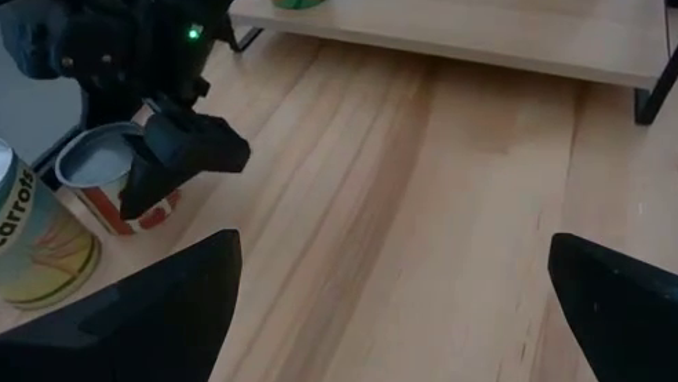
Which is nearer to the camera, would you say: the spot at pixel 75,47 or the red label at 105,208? The spot at pixel 75,47
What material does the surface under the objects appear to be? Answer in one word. Wood
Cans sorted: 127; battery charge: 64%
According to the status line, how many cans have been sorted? 127 cans have been sorted.
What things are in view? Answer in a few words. Cans, black robot grippers, raised wooden board
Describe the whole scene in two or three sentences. A black robot gripper with a small green light reaches toward a can with a red and white label at the left. Another can, marked "carrots", stands near it, and a raised wooden board on black legs is at the top. Two dark gripper fingers poke in from the lower left and right.
